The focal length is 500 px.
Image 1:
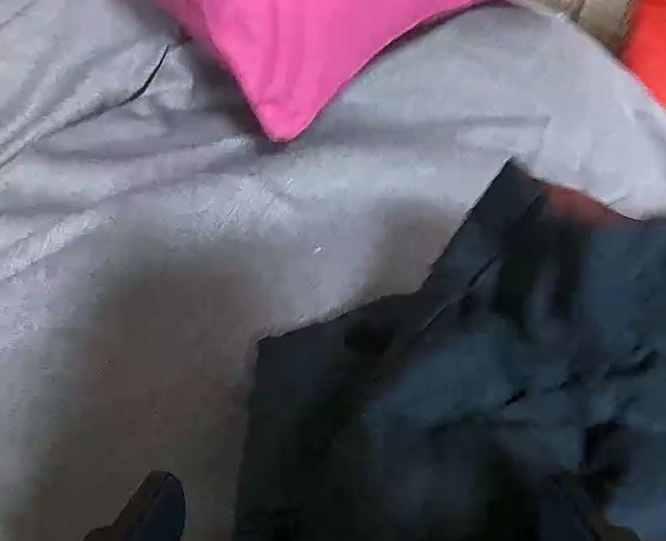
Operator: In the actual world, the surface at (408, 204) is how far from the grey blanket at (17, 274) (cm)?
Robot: 20.8
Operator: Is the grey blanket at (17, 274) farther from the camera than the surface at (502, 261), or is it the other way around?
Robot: grey blanket at (17, 274)
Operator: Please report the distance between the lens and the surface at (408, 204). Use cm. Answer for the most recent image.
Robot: 27.5
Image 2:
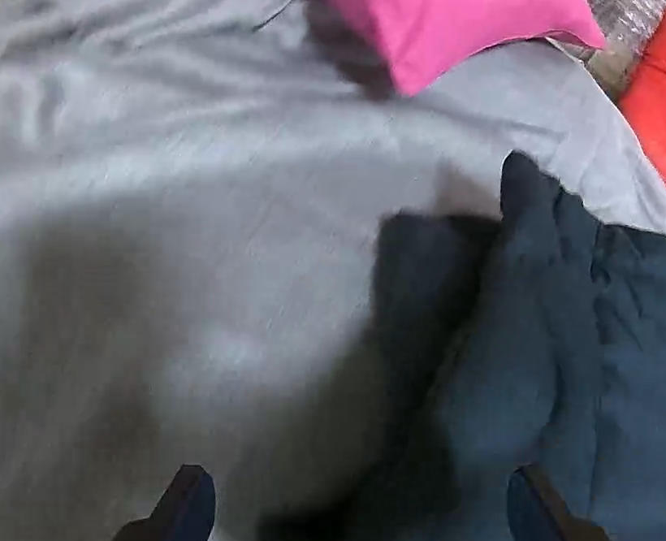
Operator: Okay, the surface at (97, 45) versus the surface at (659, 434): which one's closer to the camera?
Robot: surface at (659, 434)
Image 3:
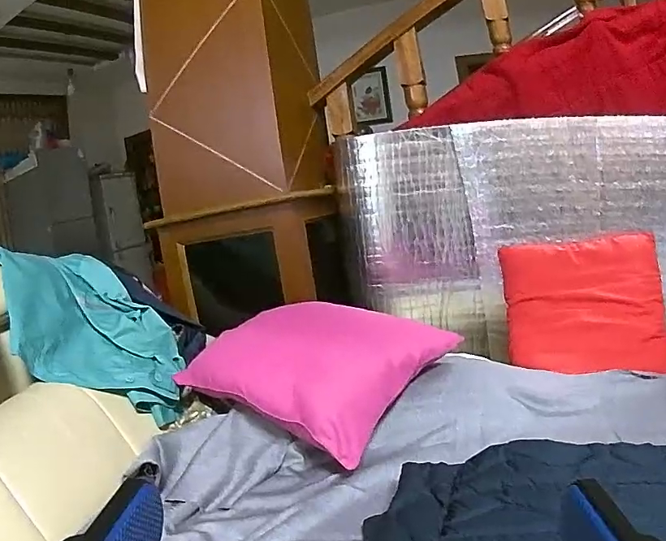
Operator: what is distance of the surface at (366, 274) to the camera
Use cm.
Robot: 134.9
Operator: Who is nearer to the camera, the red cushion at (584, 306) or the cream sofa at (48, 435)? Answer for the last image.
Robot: cream sofa
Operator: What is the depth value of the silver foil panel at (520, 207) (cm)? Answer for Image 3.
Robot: 118.7
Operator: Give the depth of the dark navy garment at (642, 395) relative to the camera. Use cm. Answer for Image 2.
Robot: 17.8
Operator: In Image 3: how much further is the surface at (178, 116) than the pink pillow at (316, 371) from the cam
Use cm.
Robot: 43.6
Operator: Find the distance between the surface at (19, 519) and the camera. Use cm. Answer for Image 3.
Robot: 54.0
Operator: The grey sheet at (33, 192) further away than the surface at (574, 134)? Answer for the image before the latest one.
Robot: nope
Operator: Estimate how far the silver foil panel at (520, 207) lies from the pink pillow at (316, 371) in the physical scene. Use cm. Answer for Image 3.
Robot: 71.7
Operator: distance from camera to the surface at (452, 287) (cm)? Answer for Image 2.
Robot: 22.7
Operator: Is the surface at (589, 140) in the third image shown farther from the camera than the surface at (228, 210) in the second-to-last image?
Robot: yep
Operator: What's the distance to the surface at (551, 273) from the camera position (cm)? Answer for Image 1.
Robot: 15.0
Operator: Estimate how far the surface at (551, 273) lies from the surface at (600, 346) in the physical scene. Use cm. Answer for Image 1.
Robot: 2.8
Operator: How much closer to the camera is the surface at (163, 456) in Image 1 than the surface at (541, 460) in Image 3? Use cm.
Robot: 37.2
